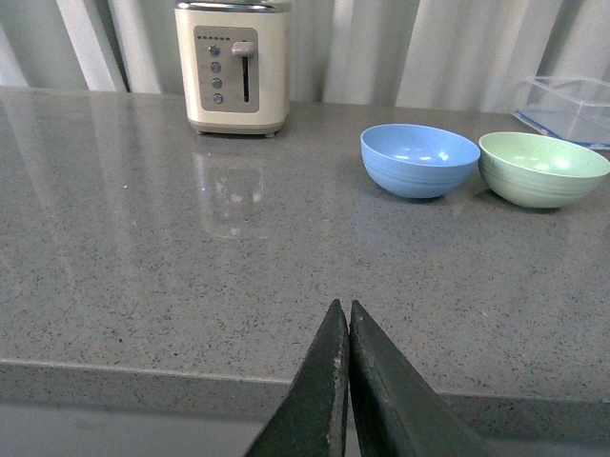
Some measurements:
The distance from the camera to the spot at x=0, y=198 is 39.7cm.
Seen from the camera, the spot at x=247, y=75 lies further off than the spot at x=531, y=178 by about 14.0cm.
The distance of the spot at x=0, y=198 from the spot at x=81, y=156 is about 12.7cm.
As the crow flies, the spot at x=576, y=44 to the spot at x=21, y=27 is 107.7cm.
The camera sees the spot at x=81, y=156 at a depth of 50.3cm.
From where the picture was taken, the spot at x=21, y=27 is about 75.1cm away.
